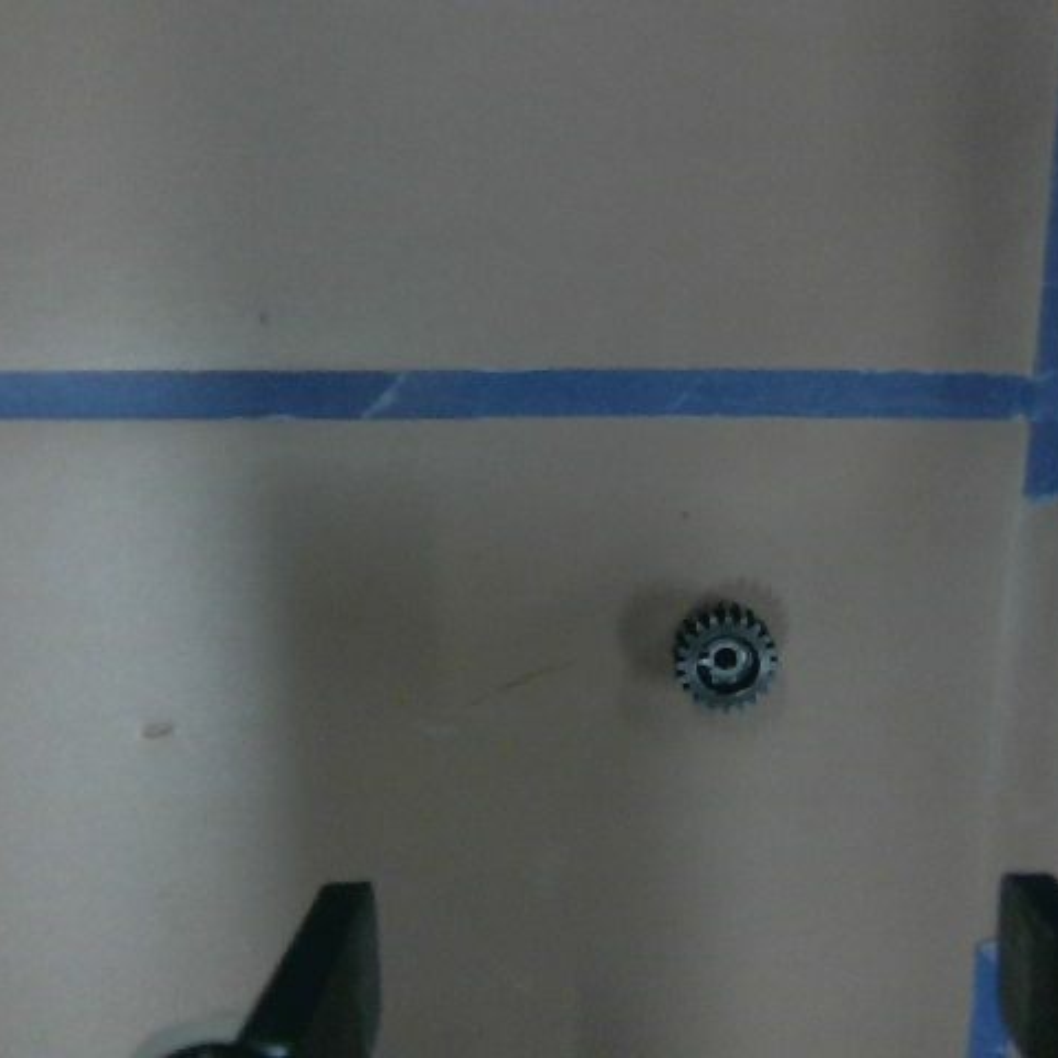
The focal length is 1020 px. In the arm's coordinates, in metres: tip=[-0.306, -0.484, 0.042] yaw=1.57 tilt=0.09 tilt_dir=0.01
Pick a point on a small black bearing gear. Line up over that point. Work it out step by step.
Small black bearing gear: pixel (724, 651)
Where the gripper would land: (660, 763)
Gap right in the picture ≈ 0.013 m
Gap up in the picture ≈ 0.024 m
Picture right, in the arm's axes = (cos(yaw), sin(yaw)) = (cos(1.57), sin(1.57)) = (0.001, 1.000)
Picture up, in the arm's axes = (-sin(yaw), cos(yaw)) = (-1.000, 0.001)
Move = gap right × picture right + gap up × picture up = 0.013 × (0.001, 1.000) + 0.024 × (-1.000, 0.001) = (-0.024, 0.013) m
New position = tip + move = (-0.306, -0.484) + (-0.024, 0.013) = (-0.330, -0.471) m
Length of the move = √((-0.024)² + 0.013²) = 0.027 m
Lined up to begin with (within 0.02 m)? 0.027 ≥ 0.02, so no
